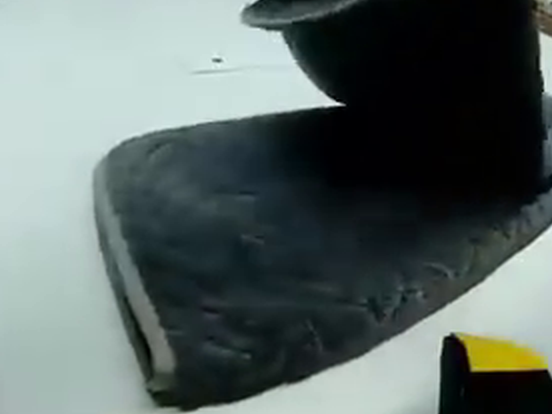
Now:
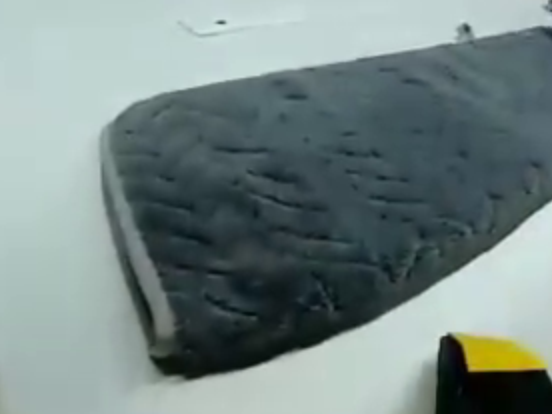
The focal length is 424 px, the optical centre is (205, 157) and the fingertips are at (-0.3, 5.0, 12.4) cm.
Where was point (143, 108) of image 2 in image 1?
[138, 145]
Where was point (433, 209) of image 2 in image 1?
[417, 253]
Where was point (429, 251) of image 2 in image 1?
[413, 292]
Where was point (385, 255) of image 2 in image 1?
[371, 296]
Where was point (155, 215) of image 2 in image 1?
[151, 254]
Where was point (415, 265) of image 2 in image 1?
[400, 305]
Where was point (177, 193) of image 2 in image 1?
[172, 232]
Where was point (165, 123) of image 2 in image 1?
[159, 161]
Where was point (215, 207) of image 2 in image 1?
[209, 247]
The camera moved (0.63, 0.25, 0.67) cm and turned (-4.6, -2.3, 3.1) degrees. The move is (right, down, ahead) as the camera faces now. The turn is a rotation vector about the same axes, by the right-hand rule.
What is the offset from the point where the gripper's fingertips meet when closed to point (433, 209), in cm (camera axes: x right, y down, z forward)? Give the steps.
Match in image 1: (417, 253)
Lens distortion: too large to triangulate
Depth: about 15.3 cm
Right of the camera: about 9.2 cm
Down from the camera: about 2.1 cm
From the fingertips = (right, down, depth) - fingertips = (9.2, 2.1, 15.3) - (-0.3, 5.0, 12.4) = (9.5, -2.9, 2.9) cm
Between the fingers? no
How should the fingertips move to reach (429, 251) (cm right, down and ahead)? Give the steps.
Match in image 1: (413, 292)
Lens distortion: too large to triangulate
Depth: about 13.5 cm
Right of the camera: about 8.1 cm
Down from the camera: about 3.4 cm
From the fingertips = (right, down, depth) - fingertips = (8.1, 3.4, 13.5) - (-0.3, 5.0, 12.4) = (8.4, -1.6, 1.1) cm
Between the fingers? no
